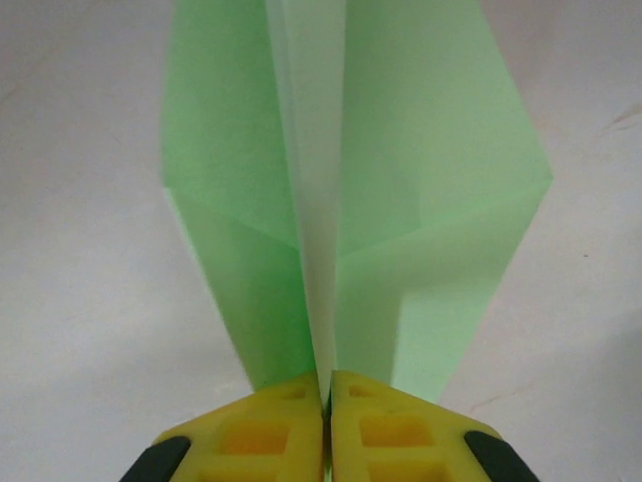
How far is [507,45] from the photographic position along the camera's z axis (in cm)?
10.3

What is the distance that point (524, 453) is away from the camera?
13.0 cm

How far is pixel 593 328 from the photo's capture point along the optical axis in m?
0.123

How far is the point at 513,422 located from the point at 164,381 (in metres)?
0.105

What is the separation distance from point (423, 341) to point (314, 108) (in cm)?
6.9

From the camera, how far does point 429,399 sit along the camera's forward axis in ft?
0.395

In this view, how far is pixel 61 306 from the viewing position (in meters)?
0.104

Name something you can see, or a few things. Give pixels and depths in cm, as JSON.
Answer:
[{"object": "paper", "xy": [425, 197], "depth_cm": 10.7}]

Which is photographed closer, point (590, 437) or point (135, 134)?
point (135, 134)

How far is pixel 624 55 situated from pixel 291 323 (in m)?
0.113

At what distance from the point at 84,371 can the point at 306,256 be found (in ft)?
0.217

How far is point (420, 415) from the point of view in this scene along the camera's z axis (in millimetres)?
70

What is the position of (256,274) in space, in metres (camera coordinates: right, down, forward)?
(-0.016, 0.008, 0.105)

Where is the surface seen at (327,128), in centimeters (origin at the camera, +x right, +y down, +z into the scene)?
(0.2, -2.8, 10.1)

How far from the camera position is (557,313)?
0.121m

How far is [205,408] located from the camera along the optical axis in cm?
11.4

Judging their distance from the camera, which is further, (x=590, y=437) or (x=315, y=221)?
(x=590, y=437)
